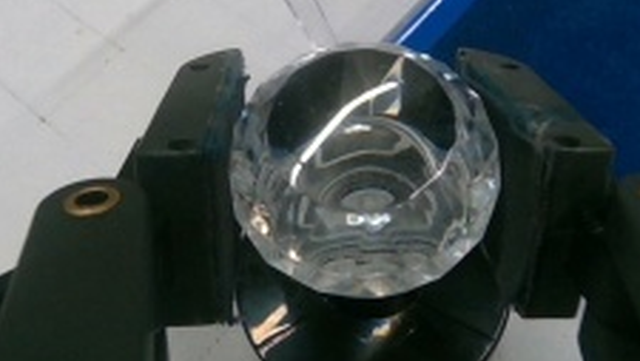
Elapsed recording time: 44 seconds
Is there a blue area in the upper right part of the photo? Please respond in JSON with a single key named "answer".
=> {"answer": "yes"}
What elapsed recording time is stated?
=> 44 seconds
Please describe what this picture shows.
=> The picture shows a clear, faceted, rounded object on a glossy black round base, positioned between two dark gripper jaws, with a pale surface and a blue area behind it.
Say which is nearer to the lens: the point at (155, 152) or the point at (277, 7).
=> the point at (155, 152)
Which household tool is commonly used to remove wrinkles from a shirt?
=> A clothes iron
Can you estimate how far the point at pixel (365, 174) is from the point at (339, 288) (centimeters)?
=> 1.7 cm
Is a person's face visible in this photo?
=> No, no person's face is visible in the photo.
